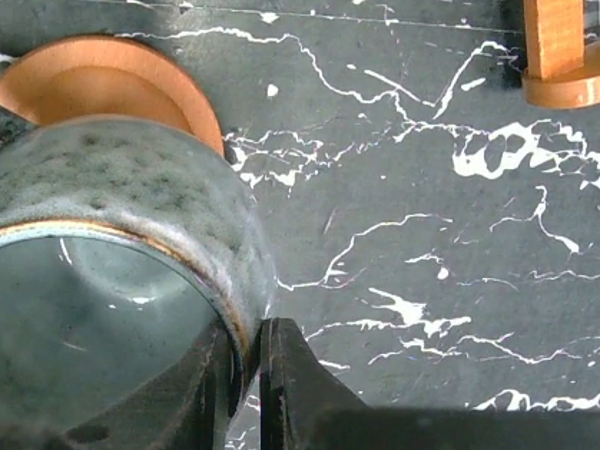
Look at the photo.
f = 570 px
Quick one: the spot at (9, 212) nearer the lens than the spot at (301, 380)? No.
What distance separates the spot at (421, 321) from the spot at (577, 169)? About 11 centimetres.
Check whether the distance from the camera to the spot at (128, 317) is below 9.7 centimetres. No.
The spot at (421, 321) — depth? About 29 centimetres.
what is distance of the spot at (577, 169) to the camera About 28 centimetres.
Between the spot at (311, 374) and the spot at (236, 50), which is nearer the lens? The spot at (311, 374).
